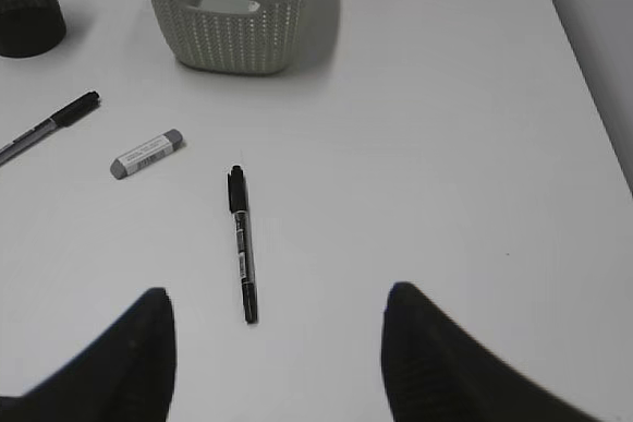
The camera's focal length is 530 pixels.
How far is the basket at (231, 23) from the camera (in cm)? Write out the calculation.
Real size ≈ 13.4 cm
Opposite edges: (158, 25), (304, 25)
Size in the image = 304 - 158 = 146 px
Distance from the camera = focal length × real size / size in the image = 530 × 13.4 / 146 = 48.6 cm
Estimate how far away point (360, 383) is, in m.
0.34
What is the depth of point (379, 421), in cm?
32.8
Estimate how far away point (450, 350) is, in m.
0.09
